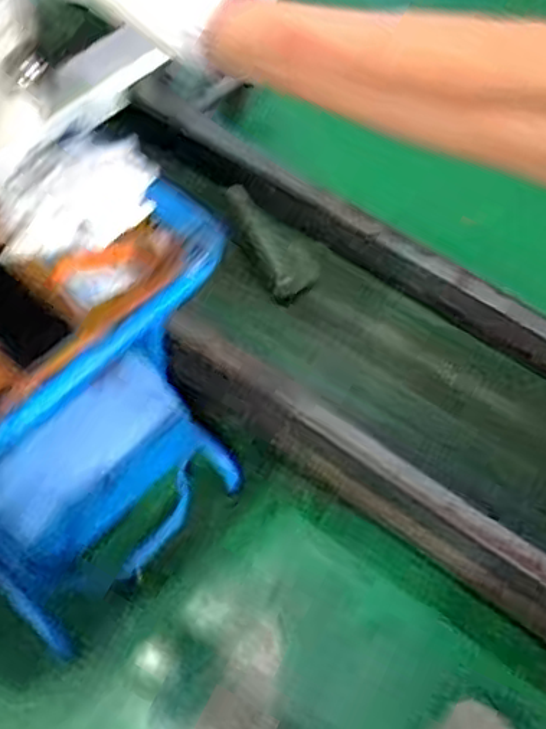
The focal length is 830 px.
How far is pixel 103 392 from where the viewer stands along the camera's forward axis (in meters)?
1.204

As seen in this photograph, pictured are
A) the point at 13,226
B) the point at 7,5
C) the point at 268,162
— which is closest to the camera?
the point at 7,5

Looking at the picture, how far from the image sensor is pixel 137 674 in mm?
1215

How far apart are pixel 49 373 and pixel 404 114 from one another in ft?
1.531

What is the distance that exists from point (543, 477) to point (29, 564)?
771 mm

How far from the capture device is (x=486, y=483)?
1299 millimetres

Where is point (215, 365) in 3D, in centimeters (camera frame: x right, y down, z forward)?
(-9.0, -0.2, 127.3)

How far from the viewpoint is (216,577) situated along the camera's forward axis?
1301 mm

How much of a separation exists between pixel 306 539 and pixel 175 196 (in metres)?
0.647

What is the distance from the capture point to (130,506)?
125.6cm

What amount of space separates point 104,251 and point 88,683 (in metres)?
0.656

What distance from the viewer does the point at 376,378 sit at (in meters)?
1.323

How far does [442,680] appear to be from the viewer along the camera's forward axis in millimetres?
1284

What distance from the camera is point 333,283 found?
1396mm

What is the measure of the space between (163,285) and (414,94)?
1.480 feet

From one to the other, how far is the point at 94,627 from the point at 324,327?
22.61 inches

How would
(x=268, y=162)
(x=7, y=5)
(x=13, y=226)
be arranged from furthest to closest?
(x=268, y=162) > (x=13, y=226) > (x=7, y=5)

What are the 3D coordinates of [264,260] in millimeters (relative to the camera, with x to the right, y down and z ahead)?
(-16, -176, 1365)

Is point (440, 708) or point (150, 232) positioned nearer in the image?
point (150, 232)

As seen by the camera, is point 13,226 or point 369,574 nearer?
point 13,226

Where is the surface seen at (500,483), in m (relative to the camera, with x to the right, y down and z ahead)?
(0.344, 0.176, 1.298)

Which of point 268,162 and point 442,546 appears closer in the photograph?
point 442,546

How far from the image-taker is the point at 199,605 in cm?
128.4
